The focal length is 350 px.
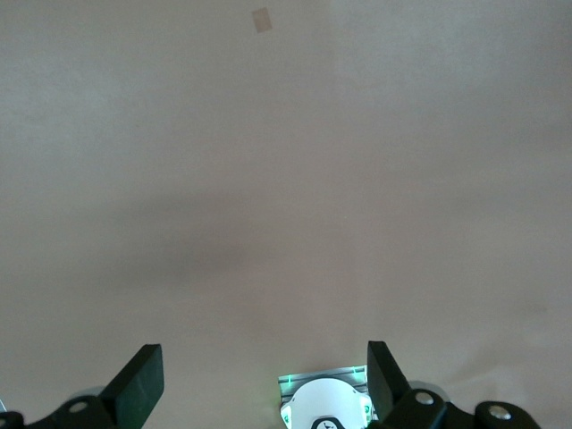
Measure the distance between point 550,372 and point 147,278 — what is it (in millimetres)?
812

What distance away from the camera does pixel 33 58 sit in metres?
0.52

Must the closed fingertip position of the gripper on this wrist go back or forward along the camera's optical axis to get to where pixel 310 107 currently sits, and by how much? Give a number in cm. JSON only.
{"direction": "forward", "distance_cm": 37.7}

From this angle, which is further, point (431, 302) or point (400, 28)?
point (431, 302)

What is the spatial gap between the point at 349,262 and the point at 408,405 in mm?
527

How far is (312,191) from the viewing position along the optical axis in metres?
0.58

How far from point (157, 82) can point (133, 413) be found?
51.5 cm

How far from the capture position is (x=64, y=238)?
609 mm

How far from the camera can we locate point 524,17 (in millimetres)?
503

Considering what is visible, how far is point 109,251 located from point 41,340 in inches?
9.89

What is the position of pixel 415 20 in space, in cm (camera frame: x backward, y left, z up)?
(-50.5, -18.6, 29.2)

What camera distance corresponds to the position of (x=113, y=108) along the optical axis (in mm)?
542

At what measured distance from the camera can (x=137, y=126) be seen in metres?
0.55

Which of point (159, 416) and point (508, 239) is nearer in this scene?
point (508, 239)

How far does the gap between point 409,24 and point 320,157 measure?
9.19 inches

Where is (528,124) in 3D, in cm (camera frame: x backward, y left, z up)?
(-54.8, -38.3, 15.0)

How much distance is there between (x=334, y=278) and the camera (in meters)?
0.63

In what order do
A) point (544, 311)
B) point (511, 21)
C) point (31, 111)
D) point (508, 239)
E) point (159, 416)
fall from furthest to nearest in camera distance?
point (159, 416), point (544, 311), point (508, 239), point (31, 111), point (511, 21)

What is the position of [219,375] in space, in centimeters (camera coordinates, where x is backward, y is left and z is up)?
(-69.8, 14.0, -31.9)

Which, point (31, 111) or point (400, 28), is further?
point (31, 111)

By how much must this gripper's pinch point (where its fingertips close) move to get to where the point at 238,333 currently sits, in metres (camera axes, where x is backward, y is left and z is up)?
(-0.504, 0.087, -0.161)

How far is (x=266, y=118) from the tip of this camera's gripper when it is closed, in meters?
0.44

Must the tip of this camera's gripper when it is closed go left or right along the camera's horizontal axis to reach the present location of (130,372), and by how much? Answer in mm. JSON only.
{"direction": "left", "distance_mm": 47}

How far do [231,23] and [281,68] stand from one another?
0.314 feet

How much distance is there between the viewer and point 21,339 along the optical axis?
67.2cm

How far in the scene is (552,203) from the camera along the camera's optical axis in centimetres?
58.7

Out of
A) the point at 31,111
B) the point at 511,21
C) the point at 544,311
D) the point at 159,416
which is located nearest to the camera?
the point at 511,21
